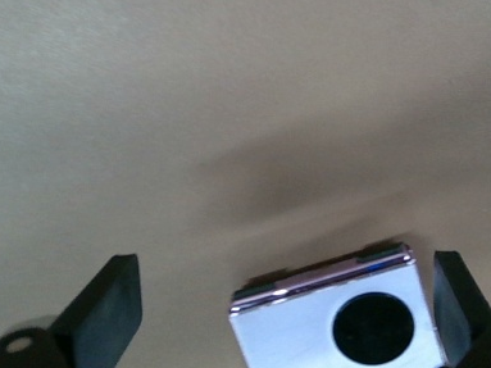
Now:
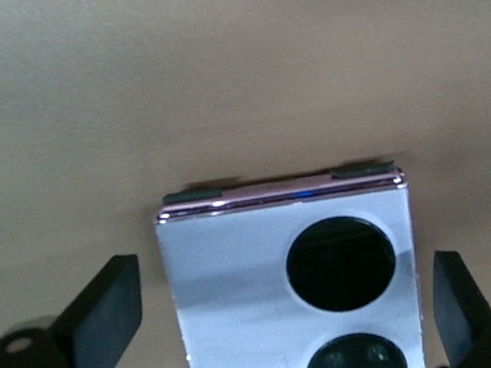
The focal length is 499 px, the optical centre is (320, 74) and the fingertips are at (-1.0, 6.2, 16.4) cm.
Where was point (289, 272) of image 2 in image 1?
[334, 339]
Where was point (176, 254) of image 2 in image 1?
[248, 336]
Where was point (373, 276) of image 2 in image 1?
[399, 334]
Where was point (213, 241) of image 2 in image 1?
[275, 323]
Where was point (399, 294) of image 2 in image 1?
[421, 346]
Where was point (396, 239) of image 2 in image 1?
[412, 304]
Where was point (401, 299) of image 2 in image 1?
[424, 350]
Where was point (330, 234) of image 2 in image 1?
[361, 306]
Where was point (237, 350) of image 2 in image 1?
out of view
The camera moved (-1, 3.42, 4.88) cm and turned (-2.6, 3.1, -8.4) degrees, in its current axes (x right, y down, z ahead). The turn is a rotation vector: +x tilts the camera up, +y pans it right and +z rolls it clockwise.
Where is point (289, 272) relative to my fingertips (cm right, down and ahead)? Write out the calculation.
Same point in image 1: (334, 339)
Lens distortion: small
With the camera's turn undone = (334, 339) rotated by (2.6, -3.1, 8.4) degrees = (271, 308)
Shift in y = 308 - 272 = 36 px
Pixels from centre = 308 - 74 = 234 px
Depth = (focal length * move down - pixels from centre * move ahead) / shift = (499 * 3.42 - 234 * 4.88) / 36 = (1706.58 - 1141.92) / 36 = 564.66 / 36 = 15.7 cm
Right of the camera = (x - centre x) * depth / focal length = (289 - 320) * 15.7 / 499 = -1.0 cm
Down from the camera = (y - centre y) * depth / focal length = (272 - 74) * 15.7 / 499 = 6.2 cm
Offset = (right, down, depth) - fingertips = (-1.0, 6.2, 15.7) - (-1.0, 6.2, 16.4) = (0.0, 0.0, -0.7) cm
Would the fingertips close on that exact spot? yes
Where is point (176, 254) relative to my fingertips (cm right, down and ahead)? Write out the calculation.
Same point in image 1: (248, 336)
Lens distortion: small
With the camera's turn undone = (248, 336) rotated by (2.6, -3.1, 8.4) degrees = (187, 296)
Shift in y = 296 - 254 = 42 px
Pixels from centre = 296 - 74 = 222 px
Depth = (focal length * move down - pixels from centre * move ahead) / shift = (499 * 3.42 - 222 * 4.88) / 42 = (1706.58 - 1083.36) / 42 = 623.22 / 42 = 14.8 cm
Right of the camera = (x - centre x) * depth / focal length = (176 - 320) * 14.8 / 499 = -4.3 cm
Down from the camera = (y - centre y) * depth / focal length = (254 - 74) * 14.8 / 499 = 5.3 cm
Offset = (right, down, depth) - fingertips = (-4.3, 5.3, 14.8) - (-1.0, 6.2, 16.4) = (-3.3, -0.9, -1.6) cm
Would the fingertips close on that exact spot? maybe
